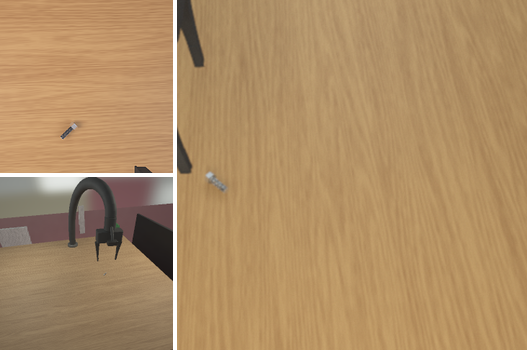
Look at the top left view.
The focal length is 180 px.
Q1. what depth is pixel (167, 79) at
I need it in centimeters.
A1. Approximately 25.2 cm.

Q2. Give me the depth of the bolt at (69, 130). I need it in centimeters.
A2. It's roughly 22.8 cm from the lens.

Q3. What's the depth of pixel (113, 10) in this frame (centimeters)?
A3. About 24.2 cm.

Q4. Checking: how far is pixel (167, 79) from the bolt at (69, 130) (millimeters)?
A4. Estimated: 148 mm.

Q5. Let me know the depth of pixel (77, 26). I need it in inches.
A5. Approximately 9.3 in.

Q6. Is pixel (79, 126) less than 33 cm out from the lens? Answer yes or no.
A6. yes

